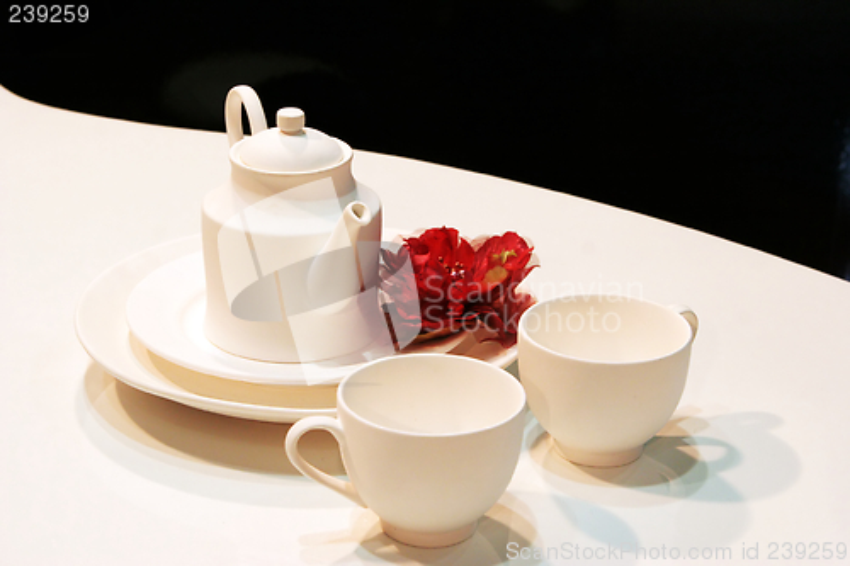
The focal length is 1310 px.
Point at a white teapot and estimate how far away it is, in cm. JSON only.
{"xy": [288, 243], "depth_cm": 73.9}
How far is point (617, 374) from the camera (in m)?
0.668
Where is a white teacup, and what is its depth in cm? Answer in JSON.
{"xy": [424, 442], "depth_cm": 60.7}
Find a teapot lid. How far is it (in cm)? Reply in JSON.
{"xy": [289, 147], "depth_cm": 76.0}
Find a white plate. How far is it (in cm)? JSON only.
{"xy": [191, 383], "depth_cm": 75.7}
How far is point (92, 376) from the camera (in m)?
0.790
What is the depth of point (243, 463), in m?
0.710
